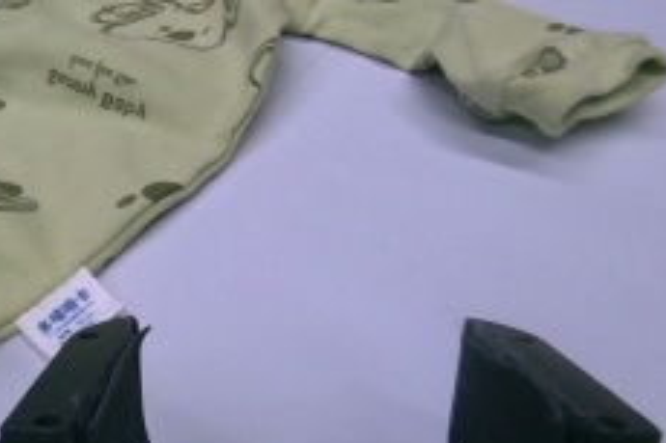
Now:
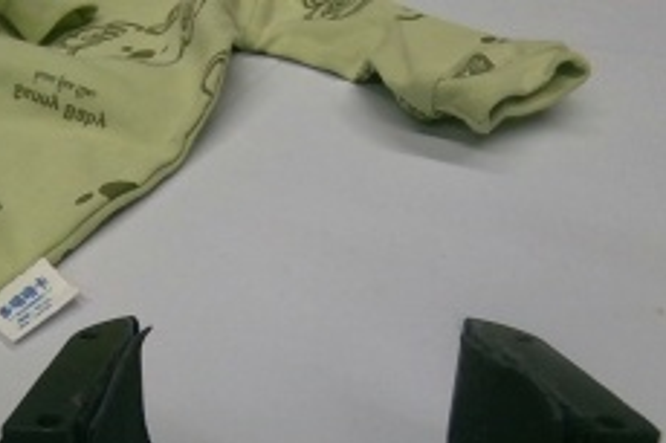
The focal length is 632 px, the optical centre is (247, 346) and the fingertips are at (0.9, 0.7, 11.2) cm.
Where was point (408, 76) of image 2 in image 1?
[474, 72]
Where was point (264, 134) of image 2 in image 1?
[315, 131]
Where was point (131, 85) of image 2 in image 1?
[172, 72]
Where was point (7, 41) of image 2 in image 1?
[39, 18]
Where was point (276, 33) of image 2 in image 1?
[325, 15]
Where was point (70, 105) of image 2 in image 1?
[108, 94]
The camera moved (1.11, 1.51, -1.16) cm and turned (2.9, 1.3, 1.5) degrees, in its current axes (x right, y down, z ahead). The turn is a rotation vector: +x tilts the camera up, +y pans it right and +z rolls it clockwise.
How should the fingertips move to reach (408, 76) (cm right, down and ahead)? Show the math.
Match in image 1: (474, 72)
Lens distortion: small
Corrected for the turn = (474, 72) rotated by (-2.9, -1.3, -1.5) degrees = (447, 106)
Parallax in x = 447 - 408 = 39 px
Pixels from centre = 447 - 247 = 200 px
Depth = (focal length × move right - pixels from centre × move ahead) / parallax = (632 × 1.11 - 200 × (-1.16)) / 39 = (701.52 - (-232)) / 39 = 933.52 / 39 = 23.9 cm
Right of the camera = (x - centre x) × depth / focal length = (408 - 247) × 23.9 / 632 = 6.1 cm
Down from the camera = (y - centre y) × depth / focal length = (76 - 346) × 23.9 / 632 = -10.2 cm
Offset = (right, down, depth) - fingertips = (6.1, -10.2, 23.9) - (0.9, 0.7, 11.2) = (5.2, -10.9, 12.7) cm
Between the fingers? no
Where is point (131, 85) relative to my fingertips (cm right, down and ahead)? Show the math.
Match in image 1: (172, 72)
Lens distortion: small
Corrected for the turn = (172, 72) rotated by (-2.9, -1.3, -1.5) degrees = (152, 111)
Parallax in y = 111 - 85 = 26 px
Pixels from centre = 111 - 346 = -235 px
Depth = (focal length × move down - pixels from centre × move ahead) / parallax = (632 × 1.51 - (-235) × (-1.16)) / 26 = (954.32 - 272.6) / 26 = 681.72 / 26 = 26.2 cm
Right of the camera = (x - centre x) × depth / focal length = (131 - 247) × 26.2 / 632 = -4.8 cm
Down from the camera = (y - centre y) × depth / focal length = (85 - 346) × 26.2 / 632 = -10.8 cm
Offset = (right, down, depth) - fingertips = (-4.8, -10.8, 26.2) - (0.9, 0.7, 11.2) = (-5.7, -11.5, 15.0) cm
Between the fingers? no
